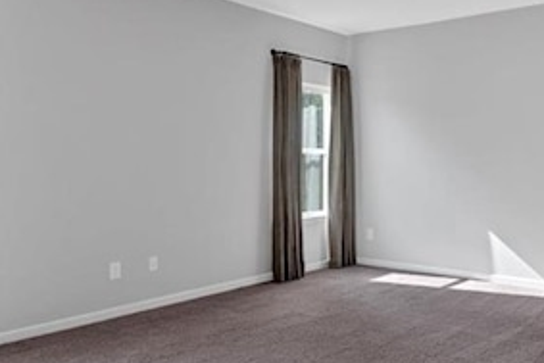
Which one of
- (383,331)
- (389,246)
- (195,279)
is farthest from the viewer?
(389,246)

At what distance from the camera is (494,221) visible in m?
5.79

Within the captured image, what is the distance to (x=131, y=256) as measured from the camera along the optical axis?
5.12m

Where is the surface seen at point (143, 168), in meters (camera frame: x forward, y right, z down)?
(5.15, -0.98, -0.11)

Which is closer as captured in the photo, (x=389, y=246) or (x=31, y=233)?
(x=31, y=233)

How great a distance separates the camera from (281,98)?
609 centimetres

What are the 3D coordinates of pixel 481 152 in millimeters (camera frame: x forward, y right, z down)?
(5876, 2074, -283)

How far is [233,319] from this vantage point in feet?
15.7

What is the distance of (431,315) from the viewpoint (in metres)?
4.66

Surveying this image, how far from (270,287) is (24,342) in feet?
7.10

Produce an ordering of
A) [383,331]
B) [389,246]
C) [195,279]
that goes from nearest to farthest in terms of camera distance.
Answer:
[383,331] < [195,279] < [389,246]

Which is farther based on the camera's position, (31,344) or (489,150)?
(489,150)

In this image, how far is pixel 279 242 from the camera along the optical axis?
6.08 m

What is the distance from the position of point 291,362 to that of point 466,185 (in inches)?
122

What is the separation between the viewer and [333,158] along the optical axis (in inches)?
267

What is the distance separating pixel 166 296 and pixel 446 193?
2.89 metres

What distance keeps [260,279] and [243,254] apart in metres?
0.33

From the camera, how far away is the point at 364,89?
688 cm

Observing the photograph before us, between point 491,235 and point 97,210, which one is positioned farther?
point 491,235

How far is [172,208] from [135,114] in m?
0.83

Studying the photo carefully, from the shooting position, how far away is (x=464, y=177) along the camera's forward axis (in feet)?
19.8

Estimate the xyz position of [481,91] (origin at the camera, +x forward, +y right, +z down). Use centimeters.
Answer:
(585, 207, -89)

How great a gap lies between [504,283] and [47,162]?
404 cm
